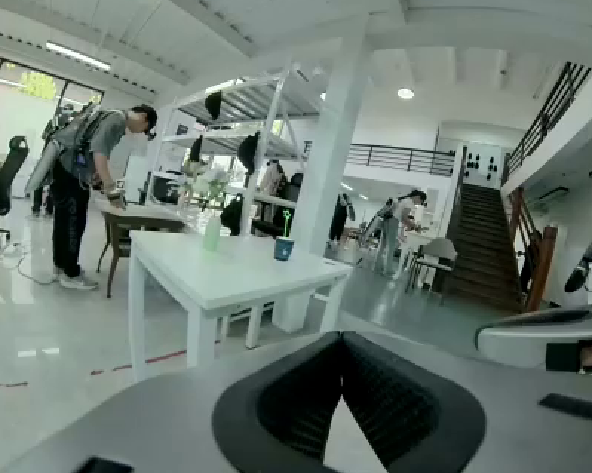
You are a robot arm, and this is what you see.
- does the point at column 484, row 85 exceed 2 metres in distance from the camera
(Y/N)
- Y
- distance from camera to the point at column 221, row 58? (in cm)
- It's about 326.2 centimetres away.
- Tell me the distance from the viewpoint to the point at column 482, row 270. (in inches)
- About 137.0 inches.
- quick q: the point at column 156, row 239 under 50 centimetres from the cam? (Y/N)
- N
